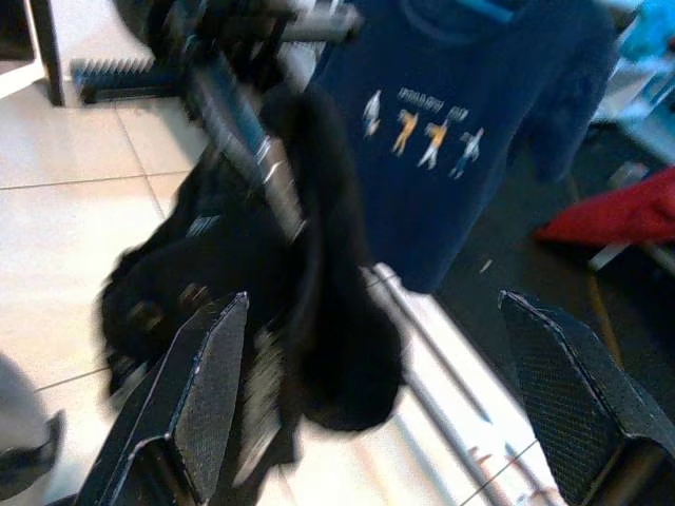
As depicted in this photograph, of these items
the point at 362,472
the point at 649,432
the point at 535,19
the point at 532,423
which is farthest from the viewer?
the point at 362,472

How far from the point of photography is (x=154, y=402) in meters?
0.071

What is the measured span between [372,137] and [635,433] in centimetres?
64.0

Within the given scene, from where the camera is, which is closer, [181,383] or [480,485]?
[181,383]

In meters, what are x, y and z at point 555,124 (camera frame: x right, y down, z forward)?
(0.291, -0.165, 0.572)

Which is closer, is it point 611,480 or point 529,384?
point 611,480

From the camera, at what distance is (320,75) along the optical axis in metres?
0.629

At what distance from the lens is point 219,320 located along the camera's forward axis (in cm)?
9.1

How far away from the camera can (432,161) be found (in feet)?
2.180

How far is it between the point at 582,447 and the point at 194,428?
6.8 cm

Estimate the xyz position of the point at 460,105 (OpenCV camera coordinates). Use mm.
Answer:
(173, -202, 607)

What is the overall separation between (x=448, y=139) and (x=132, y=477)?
0.636 meters

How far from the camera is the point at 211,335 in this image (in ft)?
0.282

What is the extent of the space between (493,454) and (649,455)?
99.2 cm

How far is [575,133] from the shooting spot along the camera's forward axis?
56.7cm

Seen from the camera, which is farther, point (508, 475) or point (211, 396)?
point (508, 475)

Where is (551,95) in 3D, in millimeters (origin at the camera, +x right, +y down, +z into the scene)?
(280, -201, 562)

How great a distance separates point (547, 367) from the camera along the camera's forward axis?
8.8 centimetres

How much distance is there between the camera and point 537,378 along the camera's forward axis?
9.3 cm

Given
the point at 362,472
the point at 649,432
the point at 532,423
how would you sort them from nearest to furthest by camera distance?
the point at 649,432
the point at 532,423
the point at 362,472

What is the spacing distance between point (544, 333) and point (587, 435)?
0.021m

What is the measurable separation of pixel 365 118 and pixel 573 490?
2.051 ft

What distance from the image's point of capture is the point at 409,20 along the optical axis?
1.845ft
